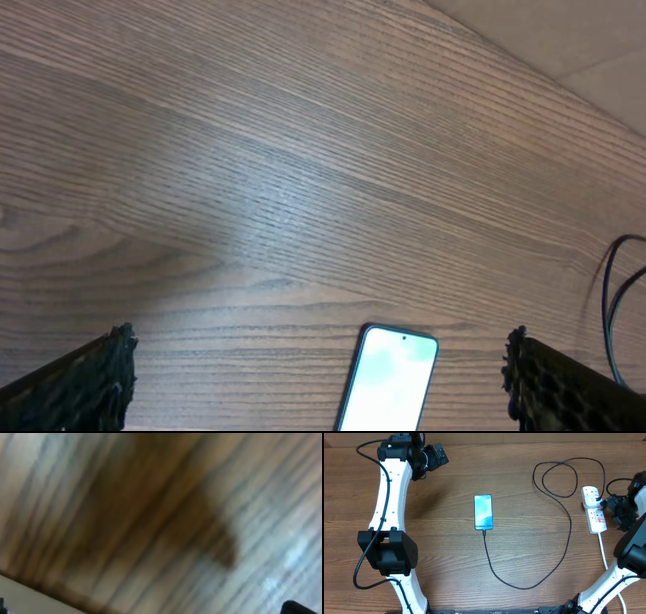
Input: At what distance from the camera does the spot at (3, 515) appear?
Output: 4.2 in.
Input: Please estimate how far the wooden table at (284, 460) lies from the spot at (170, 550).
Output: 2.2 in.
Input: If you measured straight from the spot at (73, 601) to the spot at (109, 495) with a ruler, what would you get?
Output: 2.0 in.
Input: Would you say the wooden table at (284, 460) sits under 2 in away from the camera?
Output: No.
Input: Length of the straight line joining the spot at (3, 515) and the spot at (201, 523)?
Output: 3.1 in.
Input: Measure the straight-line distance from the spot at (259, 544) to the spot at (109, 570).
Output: 2.5 in.
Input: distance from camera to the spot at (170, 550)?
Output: 4.6 in.
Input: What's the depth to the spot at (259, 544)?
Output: 4.7 in.
